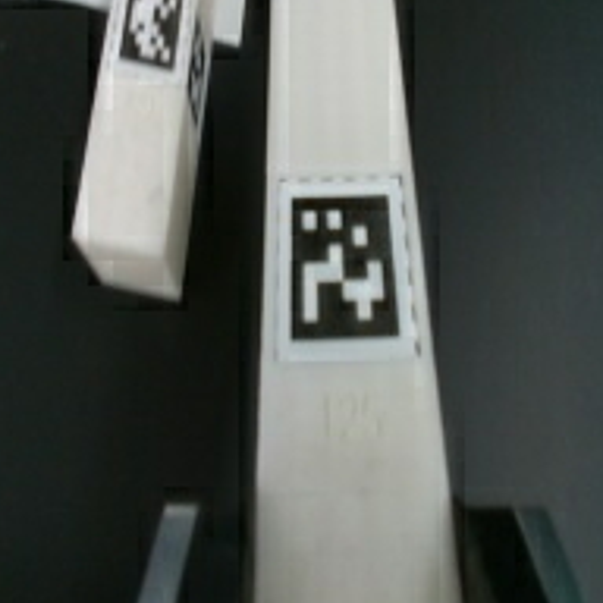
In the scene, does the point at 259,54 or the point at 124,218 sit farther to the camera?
the point at 259,54

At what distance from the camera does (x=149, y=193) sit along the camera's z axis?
17.7 cm

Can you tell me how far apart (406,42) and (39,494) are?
0.183 metres

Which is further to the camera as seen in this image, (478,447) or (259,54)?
(259,54)

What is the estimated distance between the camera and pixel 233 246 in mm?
206

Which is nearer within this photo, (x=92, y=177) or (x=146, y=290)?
(x=92, y=177)

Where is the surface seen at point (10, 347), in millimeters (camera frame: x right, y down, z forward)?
(-113, 10, 198)

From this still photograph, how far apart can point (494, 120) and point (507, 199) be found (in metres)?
0.021

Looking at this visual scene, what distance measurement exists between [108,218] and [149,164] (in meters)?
0.017

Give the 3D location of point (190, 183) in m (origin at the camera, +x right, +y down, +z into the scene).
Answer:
(-0.045, -0.027, 0.201)

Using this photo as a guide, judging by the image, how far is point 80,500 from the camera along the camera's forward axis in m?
0.190

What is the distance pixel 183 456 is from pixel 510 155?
15.7 centimetres

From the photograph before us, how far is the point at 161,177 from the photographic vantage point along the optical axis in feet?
0.584

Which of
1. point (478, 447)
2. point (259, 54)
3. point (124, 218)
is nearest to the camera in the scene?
point (124, 218)

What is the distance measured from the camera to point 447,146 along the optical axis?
0.711ft

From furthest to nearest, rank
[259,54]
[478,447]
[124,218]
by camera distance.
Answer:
1. [259,54]
2. [478,447]
3. [124,218]

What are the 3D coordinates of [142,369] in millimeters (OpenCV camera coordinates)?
(-62, 15, 197)

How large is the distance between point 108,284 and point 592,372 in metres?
0.199

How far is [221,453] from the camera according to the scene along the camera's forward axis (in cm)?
19.4

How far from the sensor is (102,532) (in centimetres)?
18.8

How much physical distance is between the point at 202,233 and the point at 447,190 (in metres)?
0.106

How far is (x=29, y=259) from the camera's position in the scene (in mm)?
203

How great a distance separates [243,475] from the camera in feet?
0.633
